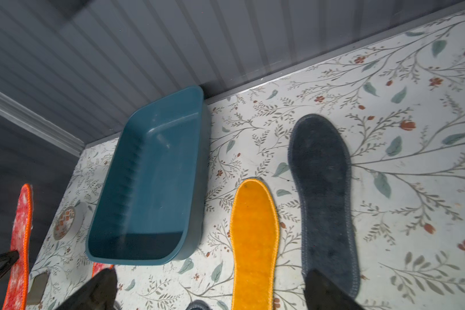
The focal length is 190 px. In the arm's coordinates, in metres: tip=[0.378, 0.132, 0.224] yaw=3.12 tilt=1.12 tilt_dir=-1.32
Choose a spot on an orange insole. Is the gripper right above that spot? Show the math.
Orange insole: at (253, 221)
Where the gripper would land: (290, 297)
Gap right in the picture ≈ -0.034 m
Gap up in the picture ≈ 0.096 m
Picture right, in the arm's axes = (cos(yaw), sin(yaw)) = (cos(3.12), sin(3.12)) = (-1.000, 0.022)
Picture up, in the arm's axes = (-sin(yaw), cos(yaw)) = (-0.022, -1.000)
Move = gap right * picture right + gap up * picture up = -0.034 * (-1.000, 0.022) + 0.096 * (-0.022, -1.000) = (0.032, -0.097) m
New position = tip + move = (0.378, 0.132) + (0.032, -0.097) = (0.410, 0.035) m
Length of the move = sqrt(0.032^2 + (-0.097)^2) = 0.102 m
Lined up (within 0.02 m)? 0.102 >= 0.02, so no
